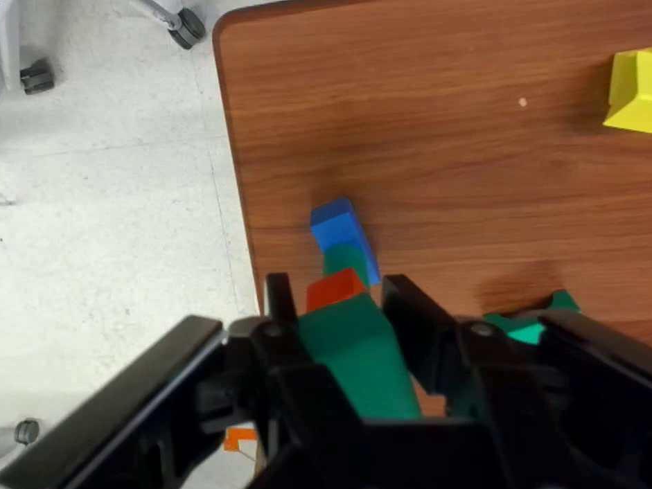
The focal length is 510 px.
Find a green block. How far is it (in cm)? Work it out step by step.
Pixel: (344, 257)
Opposite edges: (324, 256), (366, 268)
Size in pixels = √((366 - 324)² + (268 - 256)²) = 44 px
Physical size ≈ 2.9 cm
Distance = focal length · physical size / size in pixels = 510 · 2.9 / 44 = 33.6 cm
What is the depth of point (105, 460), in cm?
8.4
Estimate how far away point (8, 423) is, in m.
1.64
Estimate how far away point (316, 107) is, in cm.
33.7
